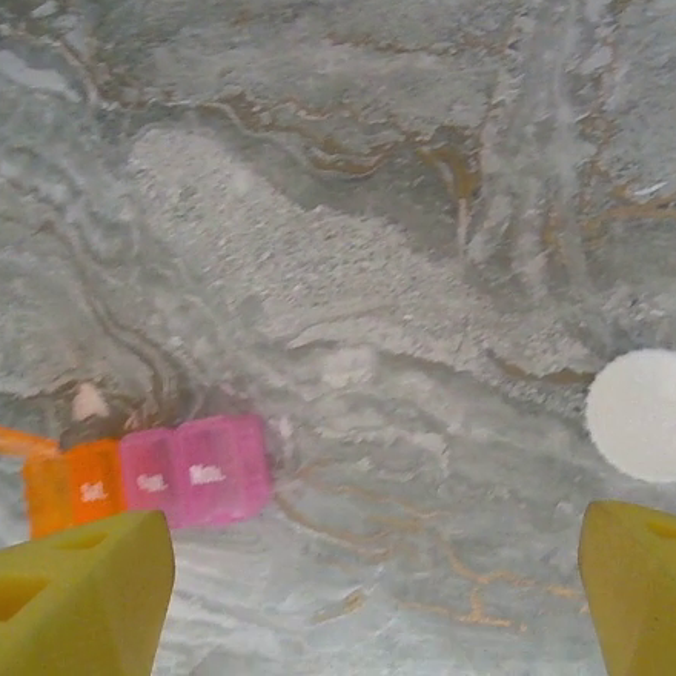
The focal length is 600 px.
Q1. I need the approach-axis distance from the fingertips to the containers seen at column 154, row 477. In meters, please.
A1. 0.117

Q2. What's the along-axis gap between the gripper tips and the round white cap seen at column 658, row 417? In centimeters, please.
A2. 8.1

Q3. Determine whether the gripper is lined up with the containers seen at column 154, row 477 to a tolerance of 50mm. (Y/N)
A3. N

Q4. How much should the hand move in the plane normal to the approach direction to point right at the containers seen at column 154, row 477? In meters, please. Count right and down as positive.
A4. (-0.086, 0.090)

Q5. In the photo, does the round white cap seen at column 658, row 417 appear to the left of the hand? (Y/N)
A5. N

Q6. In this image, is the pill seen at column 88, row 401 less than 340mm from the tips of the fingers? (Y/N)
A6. Y

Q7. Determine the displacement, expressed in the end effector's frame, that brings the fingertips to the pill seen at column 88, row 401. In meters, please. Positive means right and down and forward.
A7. (-0.133, 0.088, 0.167)

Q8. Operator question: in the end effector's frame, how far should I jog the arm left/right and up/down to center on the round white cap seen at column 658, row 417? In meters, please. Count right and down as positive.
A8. (0.088, 0.036)

